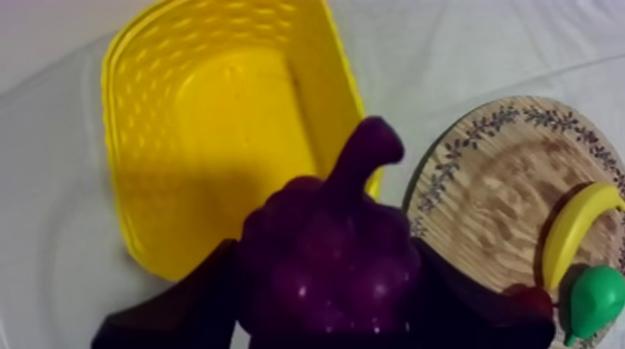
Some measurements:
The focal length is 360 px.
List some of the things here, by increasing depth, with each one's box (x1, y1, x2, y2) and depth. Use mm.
green toy pear: [566, 265, 625, 346]; 268 mm
yellow toy banana: [542, 182, 625, 291]; 298 mm
round wooden board: [406, 97, 625, 291]; 339 mm
yellow plastic basket: [102, 0, 363, 280]; 357 mm

